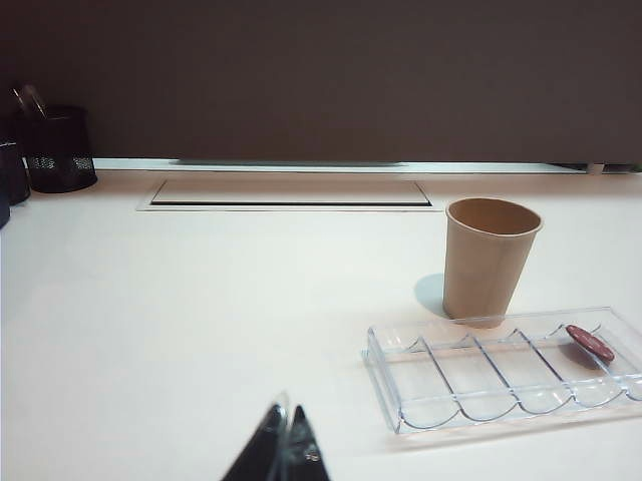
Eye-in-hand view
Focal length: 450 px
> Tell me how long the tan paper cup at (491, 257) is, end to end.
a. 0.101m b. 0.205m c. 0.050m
a
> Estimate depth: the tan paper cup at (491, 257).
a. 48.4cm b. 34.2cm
b
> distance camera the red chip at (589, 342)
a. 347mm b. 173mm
a
